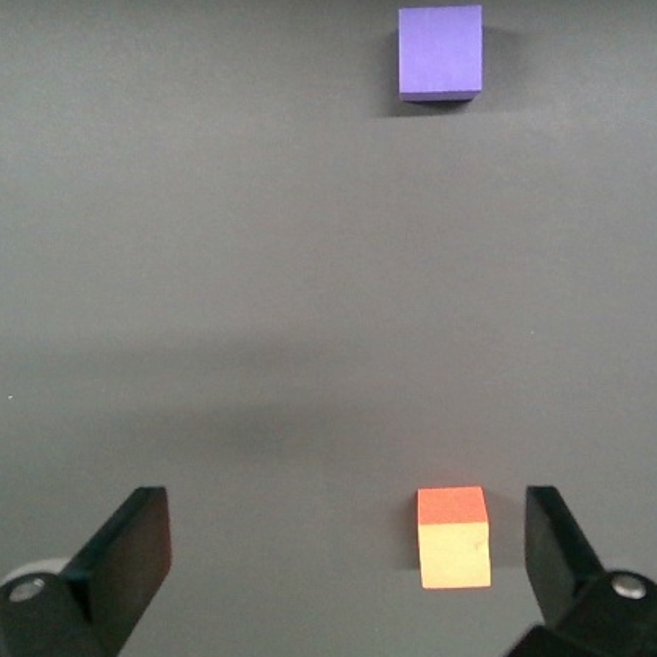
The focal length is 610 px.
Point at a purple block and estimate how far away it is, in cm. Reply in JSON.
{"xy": [440, 54], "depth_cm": 45.9}
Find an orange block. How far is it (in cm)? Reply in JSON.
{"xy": [453, 536], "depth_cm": 53.0}
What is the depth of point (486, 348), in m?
0.552
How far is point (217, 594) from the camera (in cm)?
61.5
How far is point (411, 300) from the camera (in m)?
0.548
